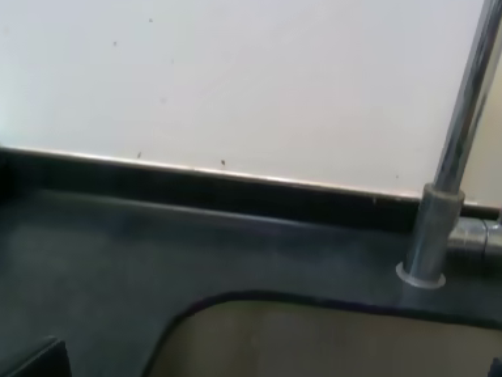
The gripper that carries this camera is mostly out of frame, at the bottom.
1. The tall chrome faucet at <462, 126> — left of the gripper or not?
no
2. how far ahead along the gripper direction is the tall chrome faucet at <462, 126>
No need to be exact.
About 31 cm, forward only.
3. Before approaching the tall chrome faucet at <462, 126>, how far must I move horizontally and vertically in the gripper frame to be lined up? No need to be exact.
You'd move 16 cm right and 3 cm down.
